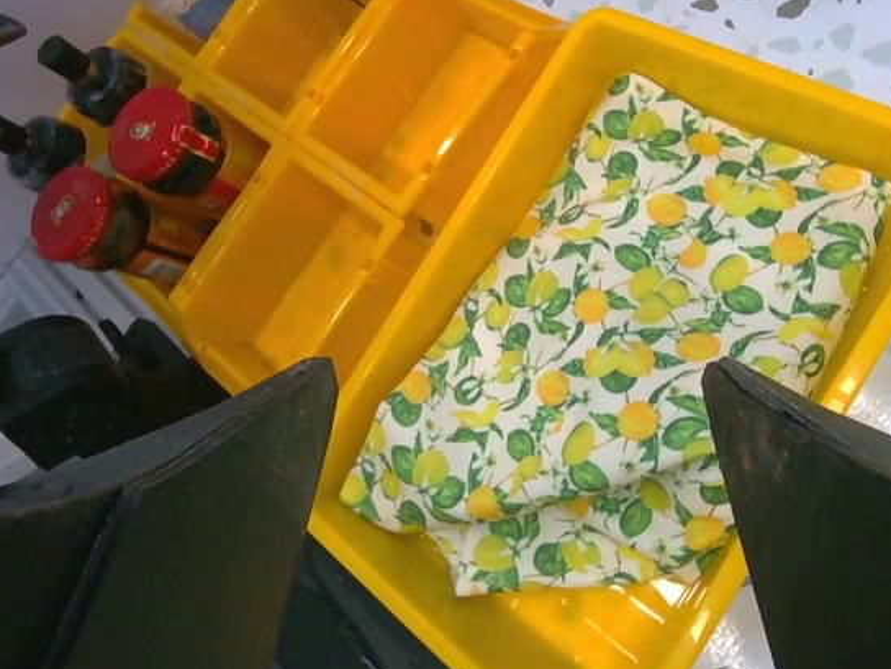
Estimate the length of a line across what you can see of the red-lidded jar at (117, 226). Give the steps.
Real size ~ 5.7 cm
Edges: (100, 269), (134, 189)
Size in the image = sqrt((134 - 100)**2 + (269 - 189)**2) = 87 px
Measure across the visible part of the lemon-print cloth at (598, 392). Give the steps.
Real size ~ 32.2 cm
Edges: (485, 593), (745, 135)
Size in the image = sqrt((745 - 485)**2 + (593 - 135)**2) = 527 px
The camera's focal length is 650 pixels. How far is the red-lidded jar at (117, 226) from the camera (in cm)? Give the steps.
Distance from the camera = focal length * real size / size in the image = 650 * 5.7 / 87 = 42.6 cm
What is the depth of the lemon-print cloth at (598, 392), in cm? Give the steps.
Distance from the camera = focal length * real size / size in the image = 650 * 32.2 / 527 = 39.7 cm
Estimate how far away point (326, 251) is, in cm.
50.5
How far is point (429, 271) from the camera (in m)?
0.399
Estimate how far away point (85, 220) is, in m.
0.406
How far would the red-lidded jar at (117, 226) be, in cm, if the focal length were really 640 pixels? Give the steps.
Distance from the camera = focal length * real size / size in the image = 640 * 5.7 / 87 = 41.9 cm
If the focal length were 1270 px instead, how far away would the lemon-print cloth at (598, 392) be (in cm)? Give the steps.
Distance from the camera = focal length * real size / size in the image = 1270 * 32.2 / 527 = 77.6 cm
